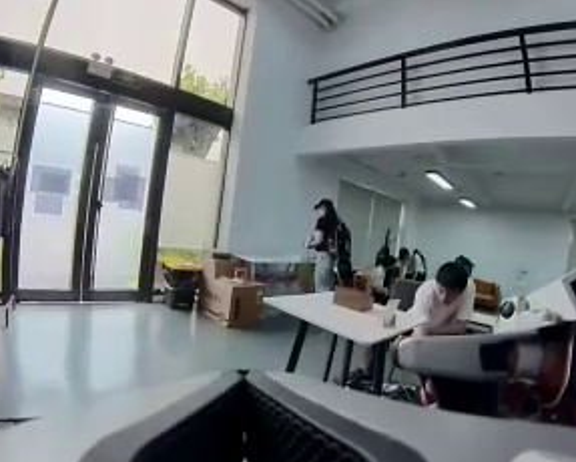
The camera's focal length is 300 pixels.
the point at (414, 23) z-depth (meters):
3.55
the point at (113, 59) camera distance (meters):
2.79
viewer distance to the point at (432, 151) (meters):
3.75
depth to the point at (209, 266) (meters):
3.47
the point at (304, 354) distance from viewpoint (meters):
2.81
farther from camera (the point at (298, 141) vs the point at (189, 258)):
point at (298, 141)
